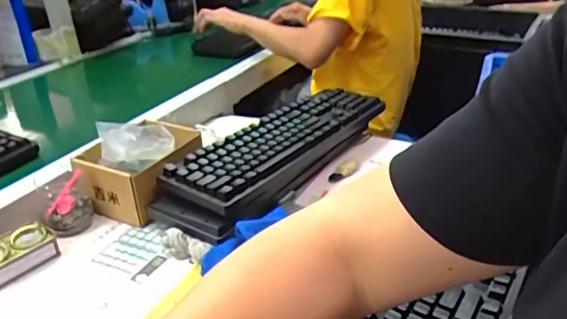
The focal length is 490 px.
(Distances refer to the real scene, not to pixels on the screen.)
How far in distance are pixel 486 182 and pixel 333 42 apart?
2.581 ft

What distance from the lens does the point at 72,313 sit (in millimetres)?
551

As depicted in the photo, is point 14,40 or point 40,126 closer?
point 14,40

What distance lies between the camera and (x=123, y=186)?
2.176ft

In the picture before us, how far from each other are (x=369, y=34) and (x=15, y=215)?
0.772 metres

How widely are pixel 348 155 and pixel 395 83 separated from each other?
429 mm

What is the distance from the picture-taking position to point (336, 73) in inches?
43.51

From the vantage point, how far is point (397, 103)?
120.8 cm

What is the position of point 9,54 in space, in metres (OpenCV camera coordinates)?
(-0.652, -0.249, 1.163)

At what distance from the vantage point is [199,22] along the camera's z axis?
1156mm

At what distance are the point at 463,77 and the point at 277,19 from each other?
1.822ft

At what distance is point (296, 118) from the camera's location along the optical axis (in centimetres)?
83.9

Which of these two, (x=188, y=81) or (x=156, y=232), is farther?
(x=188, y=81)

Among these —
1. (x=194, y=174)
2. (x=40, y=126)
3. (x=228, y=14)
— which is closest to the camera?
(x=194, y=174)

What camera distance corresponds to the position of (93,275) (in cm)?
60.3

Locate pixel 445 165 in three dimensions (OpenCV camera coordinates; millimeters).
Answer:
(99, 4, 300)

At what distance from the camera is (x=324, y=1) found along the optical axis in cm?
98.9

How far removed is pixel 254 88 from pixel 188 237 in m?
0.601

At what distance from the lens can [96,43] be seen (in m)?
1.300

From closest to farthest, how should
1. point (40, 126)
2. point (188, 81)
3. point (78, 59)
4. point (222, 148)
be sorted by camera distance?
point (222, 148) < point (78, 59) < point (40, 126) < point (188, 81)

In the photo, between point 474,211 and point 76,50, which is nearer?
point 474,211

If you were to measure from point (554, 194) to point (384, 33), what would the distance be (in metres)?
0.903

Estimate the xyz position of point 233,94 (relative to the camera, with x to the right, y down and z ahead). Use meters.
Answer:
(-0.110, -0.142, 1.077)
